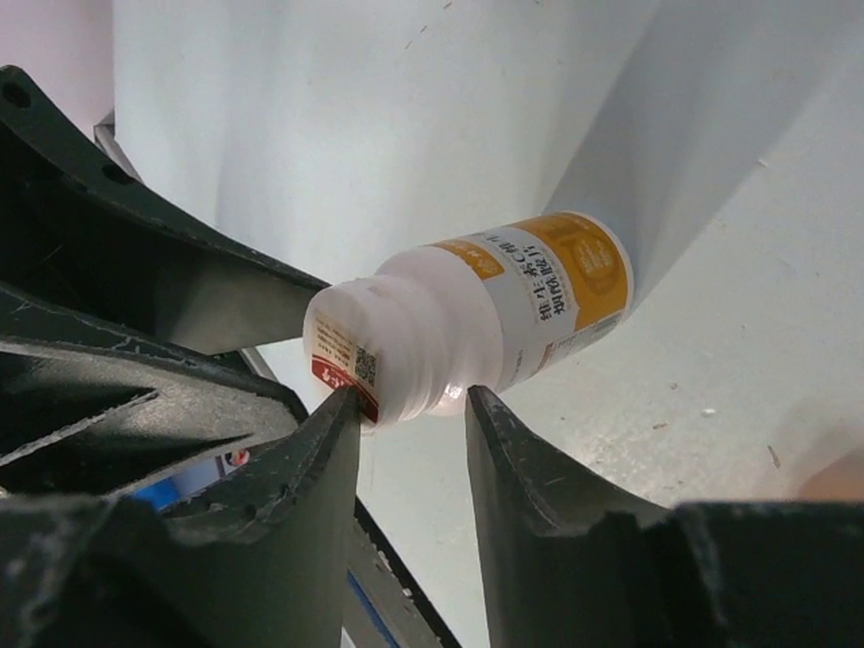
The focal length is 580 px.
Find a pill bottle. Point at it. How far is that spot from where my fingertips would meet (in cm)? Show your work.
Where the fingertips would meet: pixel (414, 393), depth: about 14.9 cm
Pill bottle: pixel (493, 300), depth: about 15.4 cm
Forward = object depth - fingertip depth = 15.4 - 14.9 = 0.5 cm
Right of the fingertips: about 2.1 cm
Down from the fingertips: about -2.4 cm
Distance = sqrt(forward^2 + right^2 + down^2) = sqrt(0.5^2 + 2.1^2 + (-2.4)^2) = 3.2 cm
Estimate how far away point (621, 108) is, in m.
0.187
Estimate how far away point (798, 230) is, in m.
0.160
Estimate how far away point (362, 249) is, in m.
0.311
